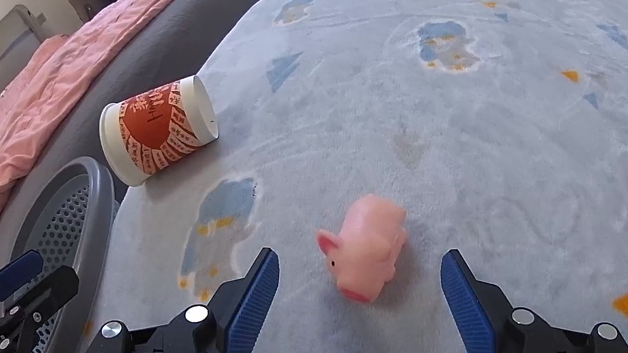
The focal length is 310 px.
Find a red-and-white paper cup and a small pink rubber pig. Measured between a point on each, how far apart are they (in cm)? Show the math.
Red-and-white paper cup: at (147, 131), depth ≈ 17.8 cm
Small pink rubber pig: at (361, 257), depth ≈ 12.0 cm
Difference in the image plane ≈ 16.1 cm
Depth difference = 17.8 − 12.0 = 5.8 cm
Straight-line distance = √(difference in the image plane² + depth difference²) = √(16.1² + 5.8²) = 17.1 cm
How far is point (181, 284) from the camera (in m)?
0.157
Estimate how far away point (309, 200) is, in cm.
17.6
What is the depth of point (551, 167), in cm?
15.6
